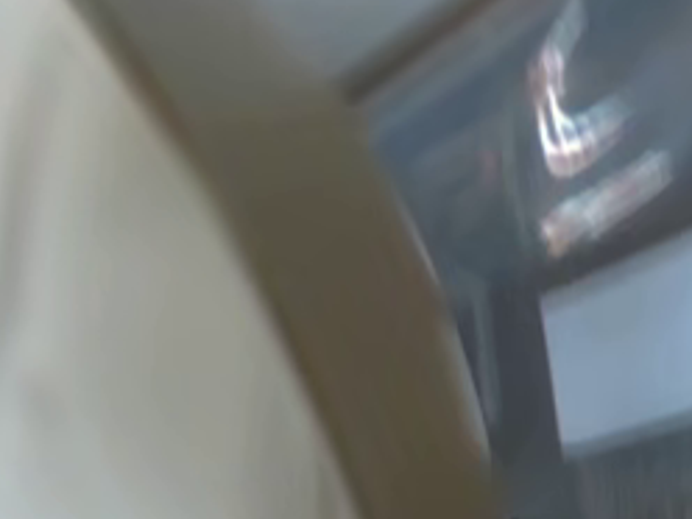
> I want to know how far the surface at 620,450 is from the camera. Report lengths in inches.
14 inches
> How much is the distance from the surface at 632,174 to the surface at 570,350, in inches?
3 inches
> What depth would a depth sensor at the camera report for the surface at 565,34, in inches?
17 inches
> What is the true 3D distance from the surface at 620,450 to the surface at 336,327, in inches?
13 inches
